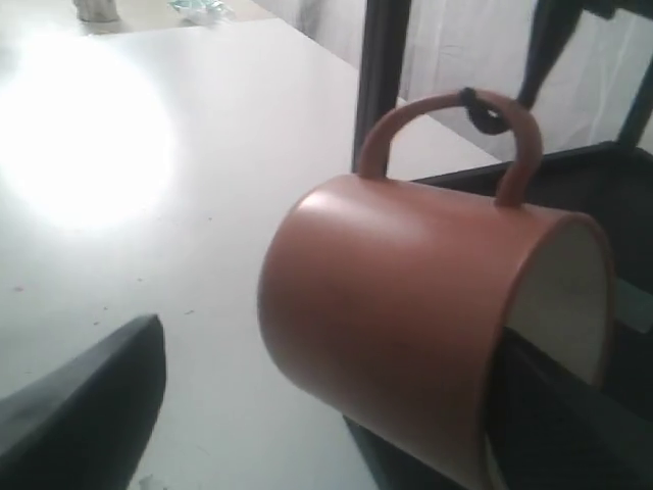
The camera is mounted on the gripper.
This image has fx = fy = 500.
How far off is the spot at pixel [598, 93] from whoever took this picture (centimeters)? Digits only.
70.4
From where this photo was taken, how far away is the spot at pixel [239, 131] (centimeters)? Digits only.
71.0
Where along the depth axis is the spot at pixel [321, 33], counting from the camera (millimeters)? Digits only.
1336
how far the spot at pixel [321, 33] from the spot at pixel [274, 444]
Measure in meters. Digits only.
1.186
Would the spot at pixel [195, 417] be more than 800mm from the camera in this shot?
no
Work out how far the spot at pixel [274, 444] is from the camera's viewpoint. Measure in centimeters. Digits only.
34.8
